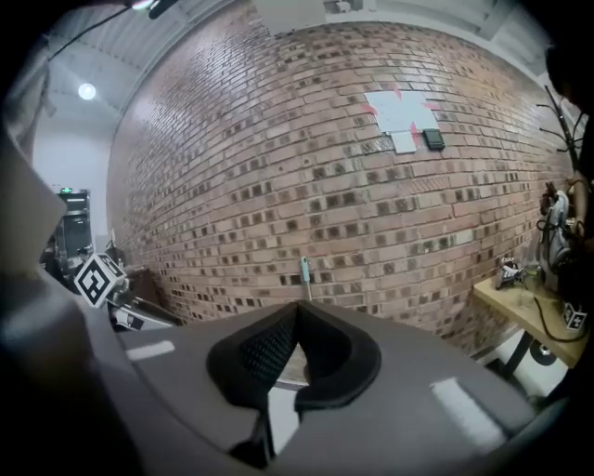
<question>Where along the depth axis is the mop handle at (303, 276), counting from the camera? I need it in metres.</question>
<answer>0.594 metres</answer>
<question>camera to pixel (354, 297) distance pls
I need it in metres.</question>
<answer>0.553 metres</answer>
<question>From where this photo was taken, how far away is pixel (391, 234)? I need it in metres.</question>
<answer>0.488 metres</answer>
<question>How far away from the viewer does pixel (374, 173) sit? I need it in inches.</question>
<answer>18.8 inches</answer>
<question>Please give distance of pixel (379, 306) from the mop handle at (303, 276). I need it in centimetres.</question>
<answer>36.2 centimetres</answer>
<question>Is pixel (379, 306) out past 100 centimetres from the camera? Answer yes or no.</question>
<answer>no</answer>
